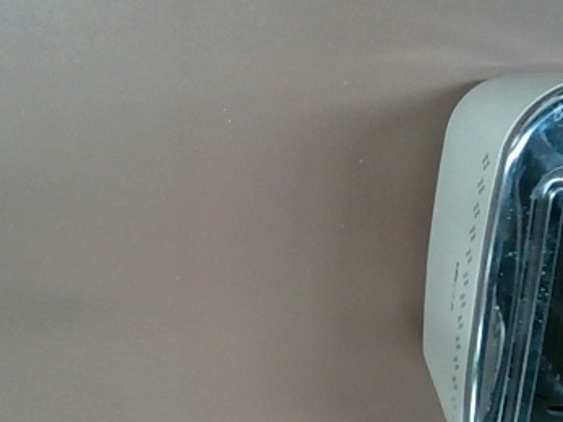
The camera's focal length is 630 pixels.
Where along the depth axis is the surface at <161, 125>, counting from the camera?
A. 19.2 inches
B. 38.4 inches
A
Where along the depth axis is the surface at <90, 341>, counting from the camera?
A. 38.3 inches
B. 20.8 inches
B
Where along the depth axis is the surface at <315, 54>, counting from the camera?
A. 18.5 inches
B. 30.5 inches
A
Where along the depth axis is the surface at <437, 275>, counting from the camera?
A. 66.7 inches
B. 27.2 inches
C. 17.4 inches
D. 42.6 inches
C
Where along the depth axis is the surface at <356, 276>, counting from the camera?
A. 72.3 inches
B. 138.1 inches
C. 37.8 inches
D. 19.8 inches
D
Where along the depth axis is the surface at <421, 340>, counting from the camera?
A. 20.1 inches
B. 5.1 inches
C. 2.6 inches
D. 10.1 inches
A
